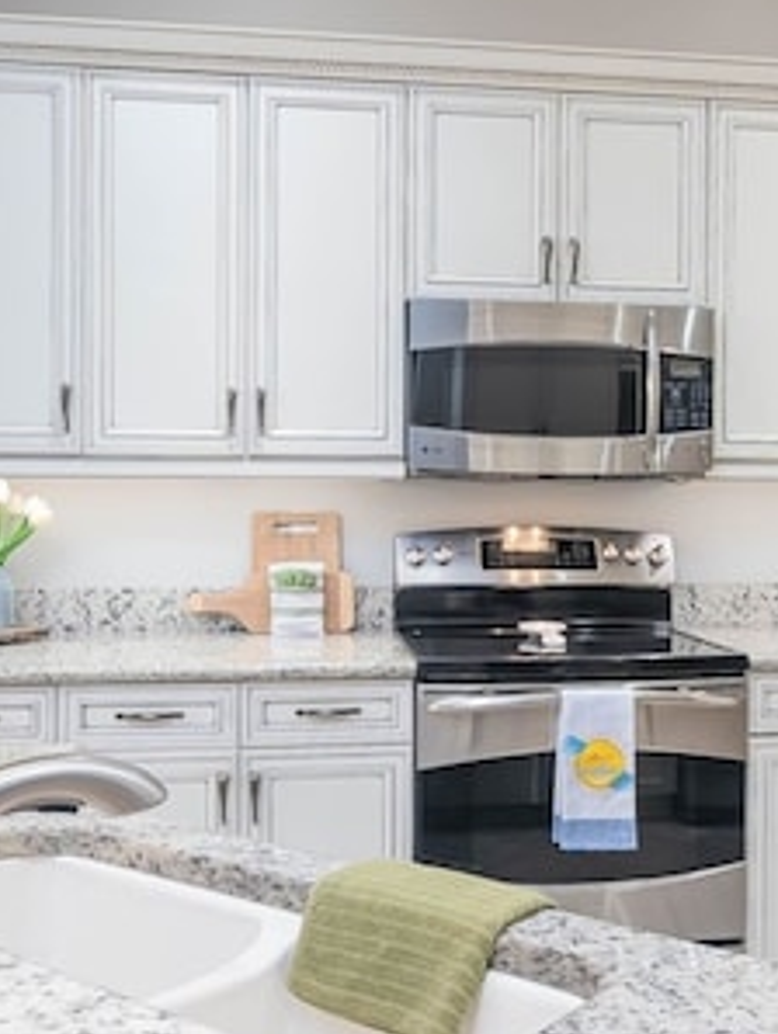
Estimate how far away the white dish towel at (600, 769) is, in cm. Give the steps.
Edges: (595, 687), (594, 852)
Actual size ≈ 38.3 cm
Size in pixels = sqrt((595 - 594)^2 + (852 - 687)^2) = 165 px
Focal length ≈ 1210 px
Distance = focal length * actual size / size in pixels = 1210 * 38.3 / 165 = 280.9 cm
